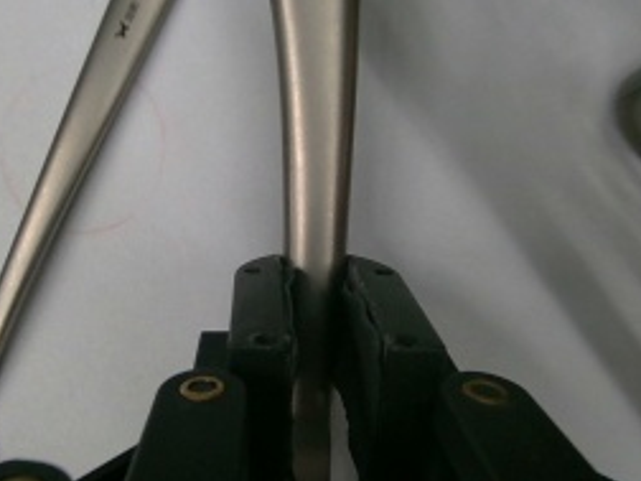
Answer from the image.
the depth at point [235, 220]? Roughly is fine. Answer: About 118mm.
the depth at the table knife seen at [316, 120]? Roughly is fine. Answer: About 90mm.
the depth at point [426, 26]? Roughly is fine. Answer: About 121mm.
